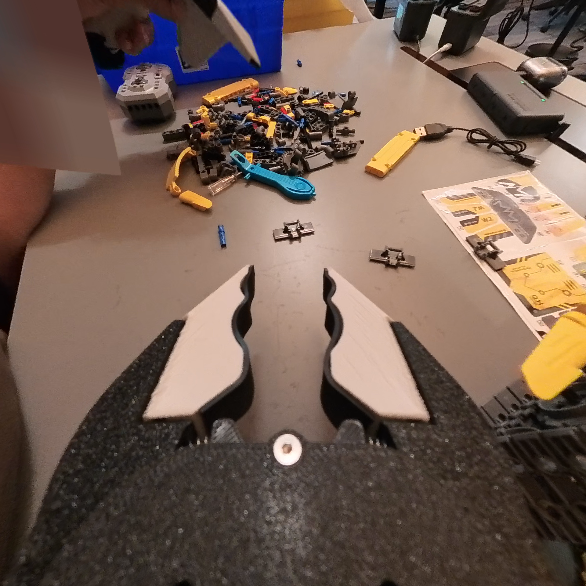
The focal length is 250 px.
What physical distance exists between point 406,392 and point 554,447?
7.6cm

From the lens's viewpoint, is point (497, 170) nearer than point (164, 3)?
No

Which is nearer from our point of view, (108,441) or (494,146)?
(108,441)

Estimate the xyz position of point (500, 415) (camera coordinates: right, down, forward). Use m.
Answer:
(0.127, 0.075, 0.150)

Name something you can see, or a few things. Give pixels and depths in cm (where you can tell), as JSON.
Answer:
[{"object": "USB cable plug", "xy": [436, 129]}, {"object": "blue pin", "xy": [222, 236], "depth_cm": 22.5}]

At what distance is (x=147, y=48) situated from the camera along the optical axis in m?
0.34

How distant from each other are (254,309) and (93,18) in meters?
0.29

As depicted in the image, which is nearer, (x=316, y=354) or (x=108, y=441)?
(x=108, y=441)

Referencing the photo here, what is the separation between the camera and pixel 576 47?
222.4 centimetres

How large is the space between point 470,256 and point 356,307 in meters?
0.18

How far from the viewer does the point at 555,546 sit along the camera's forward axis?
4.89 inches

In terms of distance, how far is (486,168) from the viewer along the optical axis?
0.906ft

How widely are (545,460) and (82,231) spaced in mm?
354

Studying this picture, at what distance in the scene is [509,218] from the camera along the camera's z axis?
9.34 inches

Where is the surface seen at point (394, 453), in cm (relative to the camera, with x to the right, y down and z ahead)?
(2.1, 3.4, 5.2)

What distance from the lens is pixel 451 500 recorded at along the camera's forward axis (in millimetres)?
45

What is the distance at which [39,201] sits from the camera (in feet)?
0.78

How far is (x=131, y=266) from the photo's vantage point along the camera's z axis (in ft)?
0.71
